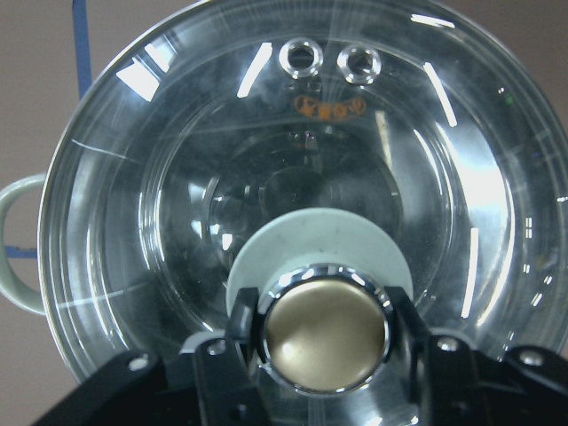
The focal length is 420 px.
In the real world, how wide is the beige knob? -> 36 mm
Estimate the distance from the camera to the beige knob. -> 128 mm
